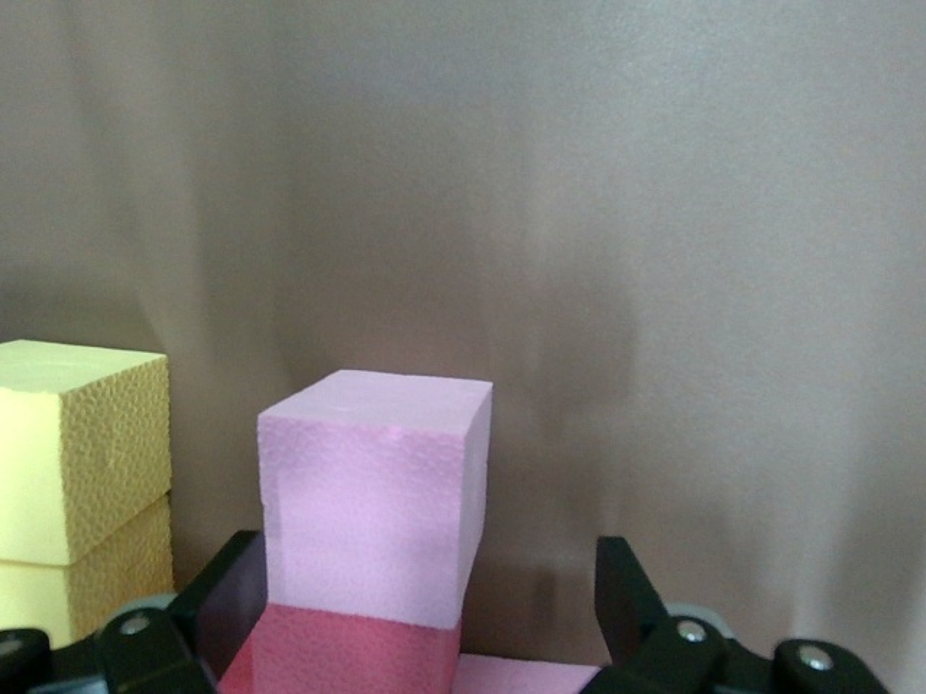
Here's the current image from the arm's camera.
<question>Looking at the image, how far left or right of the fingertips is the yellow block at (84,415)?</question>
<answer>Left: 115 mm</answer>
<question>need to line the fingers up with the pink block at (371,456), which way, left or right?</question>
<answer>Left</answer>
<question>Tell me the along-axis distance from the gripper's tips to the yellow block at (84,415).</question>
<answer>21 mm</answer>
